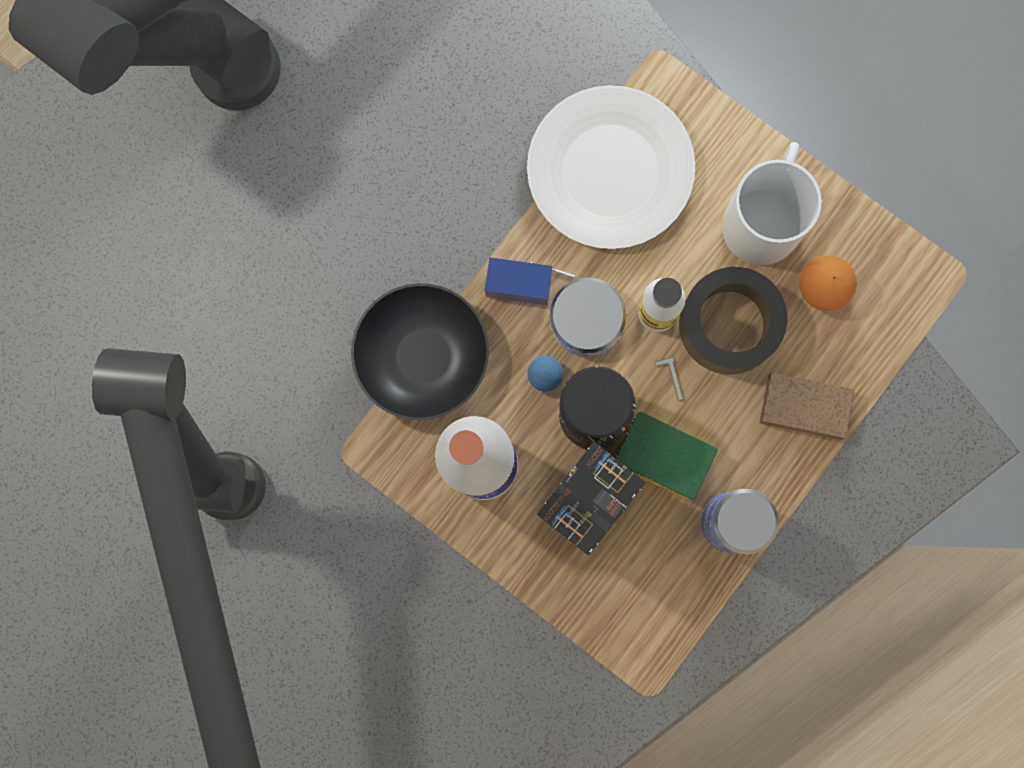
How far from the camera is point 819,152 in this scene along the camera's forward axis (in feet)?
7.494

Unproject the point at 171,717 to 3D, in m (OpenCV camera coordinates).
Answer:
(-0.375, 0.368, 1.387)

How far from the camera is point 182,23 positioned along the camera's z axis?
4.147ft

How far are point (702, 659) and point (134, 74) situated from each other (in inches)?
36.87

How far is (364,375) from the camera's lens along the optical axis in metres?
1.395

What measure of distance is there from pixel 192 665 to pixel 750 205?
78.4 centimetres

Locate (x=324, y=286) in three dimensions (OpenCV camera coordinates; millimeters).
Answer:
(-215, -112, 1439)

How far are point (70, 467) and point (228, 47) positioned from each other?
50.1 centimetres

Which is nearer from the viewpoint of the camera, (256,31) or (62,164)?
(256,31)

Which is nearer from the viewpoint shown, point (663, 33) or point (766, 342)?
point (766, 342)

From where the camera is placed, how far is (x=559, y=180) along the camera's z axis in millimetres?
1437

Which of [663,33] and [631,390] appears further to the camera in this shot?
[663,33]

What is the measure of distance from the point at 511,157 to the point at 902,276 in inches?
18.25

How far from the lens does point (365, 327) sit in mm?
1400

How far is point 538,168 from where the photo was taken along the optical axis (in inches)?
56.30

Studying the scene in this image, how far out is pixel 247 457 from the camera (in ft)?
4.582

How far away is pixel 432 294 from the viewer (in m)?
1.404

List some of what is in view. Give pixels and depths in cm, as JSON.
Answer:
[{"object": "hex key", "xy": [673, 375], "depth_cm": 140.6}, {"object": "jar", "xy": [596, 407], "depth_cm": 125.8}]
